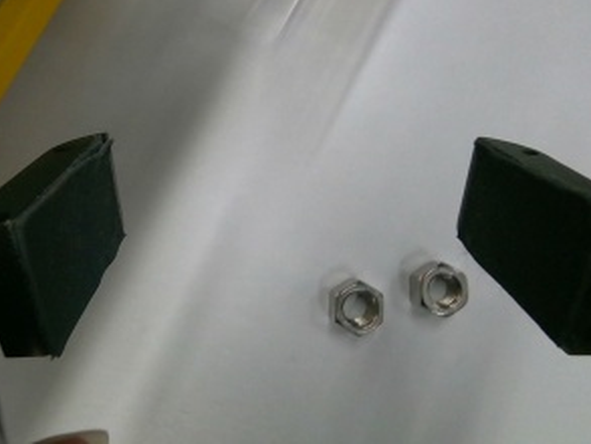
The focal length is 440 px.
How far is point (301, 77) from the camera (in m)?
0.203
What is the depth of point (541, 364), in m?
0.196
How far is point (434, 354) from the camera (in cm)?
19.4
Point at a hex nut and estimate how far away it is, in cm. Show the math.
Pixel: (353, 291)
Endpoints: (356, 279), (356, 334)
Size in pixels = 334 - 279 = 55 px
Real size ≈ 2.2 cm
Distance = focal length * real size / size in pixels = 440 * 2.2 / 55 = 17.6 cm
